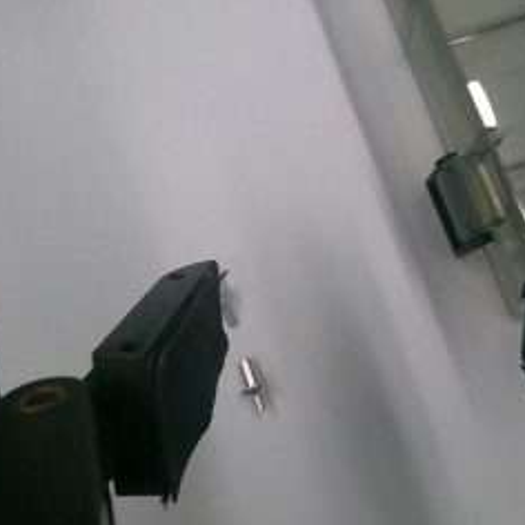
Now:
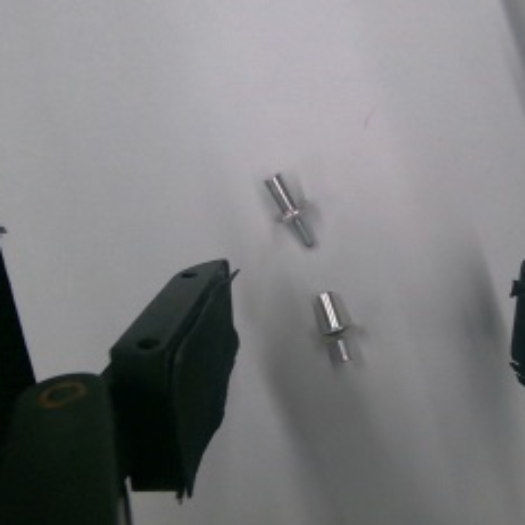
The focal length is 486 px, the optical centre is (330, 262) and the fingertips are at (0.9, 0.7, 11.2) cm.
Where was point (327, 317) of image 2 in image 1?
[246, 379]
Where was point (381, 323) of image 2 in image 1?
[289, 382]
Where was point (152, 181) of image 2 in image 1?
[109, 279]
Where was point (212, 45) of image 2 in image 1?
[156, 177]
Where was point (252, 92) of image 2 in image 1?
[187, 210]
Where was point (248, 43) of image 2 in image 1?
[183, 175]
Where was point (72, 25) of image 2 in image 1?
[48, 162]
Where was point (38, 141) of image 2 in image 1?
[20, 248]
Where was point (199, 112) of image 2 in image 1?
[146, 226]
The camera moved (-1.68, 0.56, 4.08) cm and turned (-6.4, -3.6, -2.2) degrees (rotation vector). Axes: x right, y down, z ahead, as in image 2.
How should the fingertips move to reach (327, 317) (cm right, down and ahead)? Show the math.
In image 1: (246, 379)
Lens distortion: small
Without the rotation = (246, 379) rotated by (6.4, 3.6, 2.2) degrees = (275, 319)
Shift in x = 275 - 327 = -52 px
Pixels from centre = 275 - 330 = -55 px
Depth = (focal length · move right - pixels from centre · move ahead) / shift = (486 · (-1.68) - (-55) · 4.08) / (-52) = (-816.48 - (-224.4)) / (-52) = -592.08 / (-52) = 11.4 cm
Right of the camera = (x - centre x) · depth / focal length = (327 - 330) · 11.4 / 486 = -0.1 cm
Down from the camera = (y - centre y) · depth / focal length = (317 - 262) · 11.4 / 486 = 1.3 cm
Offset = (right, down, depth) - fingertips = (-0.1, 1.3, 11.4) - (0.9, 0.7, 11.2) = (-1.0, 0.6, 0.2) cm
Between the fingers? yes
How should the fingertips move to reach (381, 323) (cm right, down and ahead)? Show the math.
In image 1: (289, 382)
Lens distortion: small
Without the rotation = (289, 382) rotated by (6.4, 3.6, 2.2) degrees = (317, 324)
Shift in x = 317 - 381 = -64 px
Pixels from centre = 317 - 330 = -13 px
Depth = (focal length · move right - pixels from centre · move ahead) / shift = (486 · (-1.68) - (-13) · 4.08) / (-64) = (-816.48 - (-53.04)) / (-64) = -763.44 / (-64) = 11.9 cm
Right of the camera = (x - centre x) · depth / focal length = (381 - 330) · 11.9 / 486 = 1.2 cm
Down from the camera = (y - centre y) · depth / focal length = (323 - 262) · 11.9 / 486 = 1.5 cm
Offset = (right, down, depth) - fingertips = (1.2, 1.5, 11.9) - (0.9, 0.7, 11.2) = (0.3, 0.8, 0.7) cm
Between the fingers? maybe
